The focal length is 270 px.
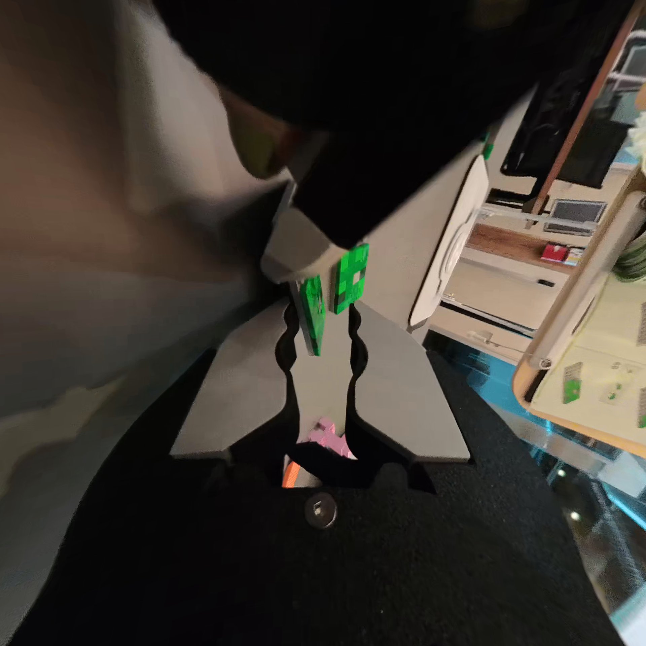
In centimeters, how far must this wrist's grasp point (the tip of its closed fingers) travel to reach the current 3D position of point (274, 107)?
10.5

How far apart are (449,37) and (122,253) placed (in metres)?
0.083

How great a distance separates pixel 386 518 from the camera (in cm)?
4.8

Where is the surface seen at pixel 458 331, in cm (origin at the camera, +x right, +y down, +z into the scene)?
(179.0, 11.8, 359.1)

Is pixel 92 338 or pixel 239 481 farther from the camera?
pixel 92 338

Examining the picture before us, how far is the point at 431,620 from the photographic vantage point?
0.038 meters

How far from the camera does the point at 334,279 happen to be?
0.173 metres

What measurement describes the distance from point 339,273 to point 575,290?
321mm

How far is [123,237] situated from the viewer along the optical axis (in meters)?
0.073

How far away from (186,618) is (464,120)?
0.241 feet

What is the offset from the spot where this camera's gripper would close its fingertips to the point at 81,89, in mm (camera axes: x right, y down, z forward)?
(-50, -39, -87)

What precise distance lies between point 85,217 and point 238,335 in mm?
53

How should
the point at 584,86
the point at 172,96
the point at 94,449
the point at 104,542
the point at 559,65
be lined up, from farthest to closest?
the point at 584,86
the point at 94,449
the point at 172,96
the point at 104,542
the point at 559,65

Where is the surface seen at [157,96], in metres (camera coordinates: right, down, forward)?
(-0.041, -0.056, 0.067)

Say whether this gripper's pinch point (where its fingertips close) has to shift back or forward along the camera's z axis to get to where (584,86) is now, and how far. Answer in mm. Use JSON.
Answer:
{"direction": "forward", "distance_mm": 1113}

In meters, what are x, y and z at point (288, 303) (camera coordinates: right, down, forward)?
(-0.015, -0.008, 0.118)

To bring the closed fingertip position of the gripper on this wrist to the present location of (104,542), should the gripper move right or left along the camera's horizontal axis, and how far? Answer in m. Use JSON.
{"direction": "left", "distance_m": 0.039}

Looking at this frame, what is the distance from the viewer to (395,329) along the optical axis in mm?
105

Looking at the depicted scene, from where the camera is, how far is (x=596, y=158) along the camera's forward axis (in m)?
1.887

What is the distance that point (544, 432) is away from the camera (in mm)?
3241

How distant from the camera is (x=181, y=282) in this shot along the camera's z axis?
9.1cm

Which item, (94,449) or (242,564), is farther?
(94,449)

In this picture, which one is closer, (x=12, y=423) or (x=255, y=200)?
(x=12, y=423)

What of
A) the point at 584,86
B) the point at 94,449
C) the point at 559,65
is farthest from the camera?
the point at 584,86

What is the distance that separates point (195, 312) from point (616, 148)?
294.9 cm

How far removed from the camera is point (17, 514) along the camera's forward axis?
80mm

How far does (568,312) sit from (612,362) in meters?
0.082
